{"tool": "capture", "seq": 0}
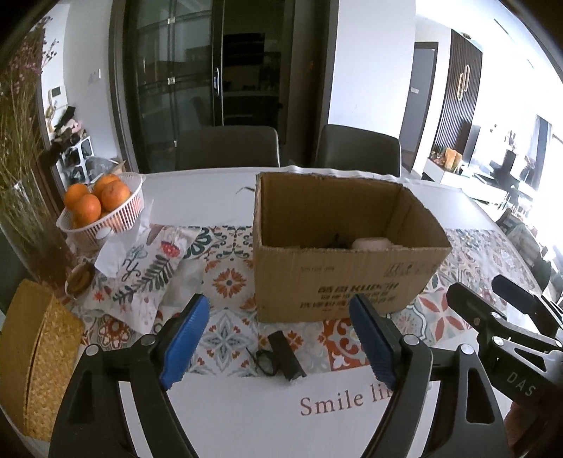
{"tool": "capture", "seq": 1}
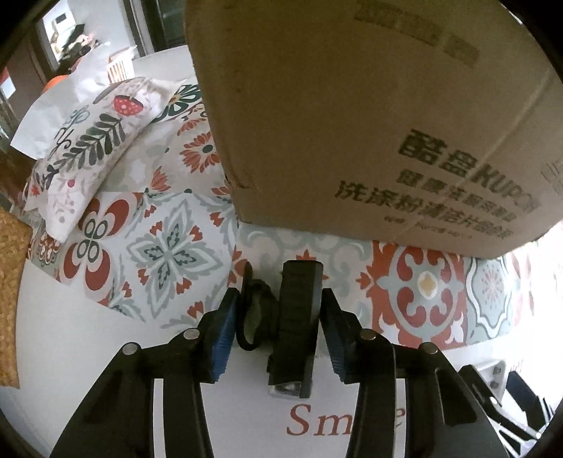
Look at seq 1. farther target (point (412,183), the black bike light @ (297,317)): the black bike light @ (297,317)
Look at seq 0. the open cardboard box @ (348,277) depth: 21.5 centimetres
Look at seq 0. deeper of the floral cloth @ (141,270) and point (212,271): point (212,271)
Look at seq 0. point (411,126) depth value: 278.9 centimetres
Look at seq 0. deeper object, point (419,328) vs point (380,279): point (419,328)
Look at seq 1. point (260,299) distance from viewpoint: 10.9 centimetres
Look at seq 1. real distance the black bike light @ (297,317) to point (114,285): 13.8 centimetres
